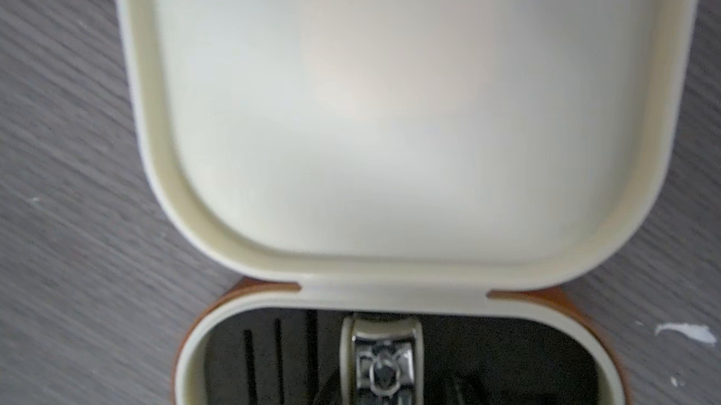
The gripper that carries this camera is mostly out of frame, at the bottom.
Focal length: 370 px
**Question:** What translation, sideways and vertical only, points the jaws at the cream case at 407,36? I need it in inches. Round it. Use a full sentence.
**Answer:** To center the cream case at 407,36 on the tool axis, the gripper moves 0 in to the left and 3 in up.

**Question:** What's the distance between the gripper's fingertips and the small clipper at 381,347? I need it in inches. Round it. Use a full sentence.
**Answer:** The gap from the gripper tips to the small clipper at 381,347 is around 1 in.

